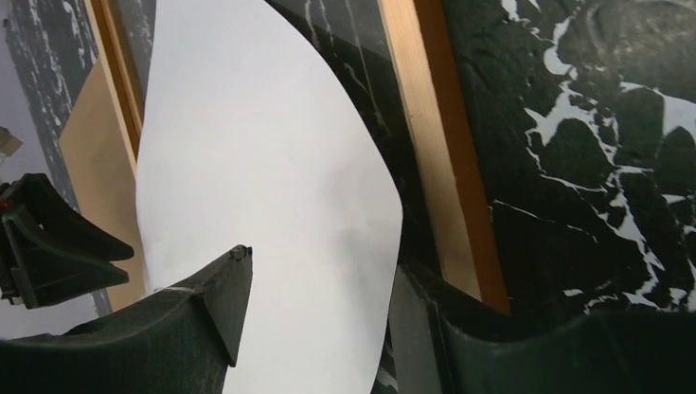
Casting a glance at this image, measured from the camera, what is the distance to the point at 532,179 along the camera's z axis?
0.505 feet

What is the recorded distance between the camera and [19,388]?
0.042 meters

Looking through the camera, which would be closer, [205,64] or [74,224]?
[205,64]

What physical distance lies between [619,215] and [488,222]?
0.045 meters

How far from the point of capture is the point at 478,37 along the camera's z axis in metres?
0.157

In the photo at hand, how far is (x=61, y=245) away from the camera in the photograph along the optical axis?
365 mm

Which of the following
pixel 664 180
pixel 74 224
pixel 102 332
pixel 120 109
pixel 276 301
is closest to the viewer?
pixel 102 332

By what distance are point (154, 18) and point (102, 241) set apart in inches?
9.38

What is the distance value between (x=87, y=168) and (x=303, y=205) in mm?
464

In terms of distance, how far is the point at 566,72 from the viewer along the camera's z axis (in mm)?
139

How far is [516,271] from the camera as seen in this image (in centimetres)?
16.5

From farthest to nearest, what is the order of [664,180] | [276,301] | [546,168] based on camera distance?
[276,301], [546,168], [664,180]

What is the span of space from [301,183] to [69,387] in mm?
188

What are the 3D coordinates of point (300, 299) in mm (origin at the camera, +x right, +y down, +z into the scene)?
(-30, 64, 254)

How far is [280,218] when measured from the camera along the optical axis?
0.835ft

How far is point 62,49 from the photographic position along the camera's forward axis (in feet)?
1.732

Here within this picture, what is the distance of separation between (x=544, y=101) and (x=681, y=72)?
37 mm

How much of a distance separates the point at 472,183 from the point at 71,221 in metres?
0.409

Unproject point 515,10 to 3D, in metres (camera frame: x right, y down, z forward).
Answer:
(0.058, -0.065, 0.146)

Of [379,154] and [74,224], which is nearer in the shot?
[379,154]

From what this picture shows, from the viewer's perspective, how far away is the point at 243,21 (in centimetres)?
24.0

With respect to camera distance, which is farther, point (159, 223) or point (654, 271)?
point (159, 223)

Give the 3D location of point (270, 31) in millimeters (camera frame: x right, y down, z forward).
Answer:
(-43, -91, 226)
